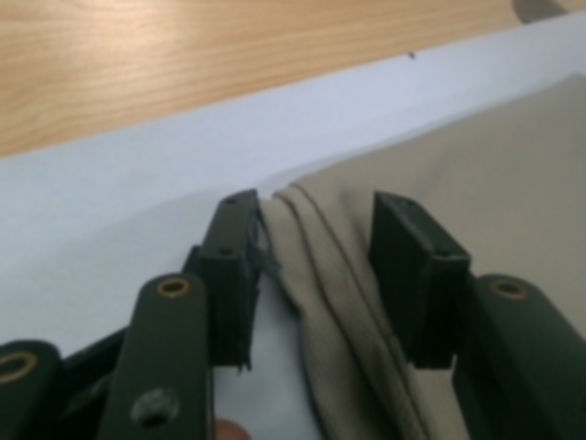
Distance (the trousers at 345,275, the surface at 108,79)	5 inches
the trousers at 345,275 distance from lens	4 inches
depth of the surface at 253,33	7 inches
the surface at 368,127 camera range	6 inches
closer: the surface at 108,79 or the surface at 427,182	the surface at 427,182
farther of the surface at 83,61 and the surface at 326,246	the surface at 83,61
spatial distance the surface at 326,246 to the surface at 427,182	2 inches
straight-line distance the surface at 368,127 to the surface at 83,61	4 inches
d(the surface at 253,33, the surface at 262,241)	5 inches
